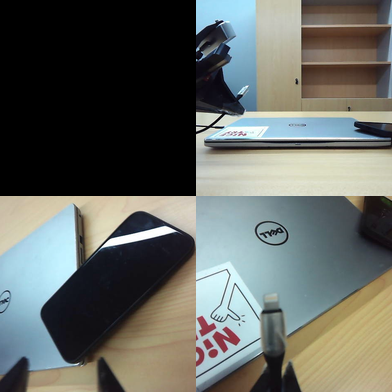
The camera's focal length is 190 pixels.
Relative to the end effector, the phone at pixel (117, 282) falls on the right.
In the gripper's forward direction, the gap from the tips to the phone at pixel (117, 282) measures 4.0 inches.
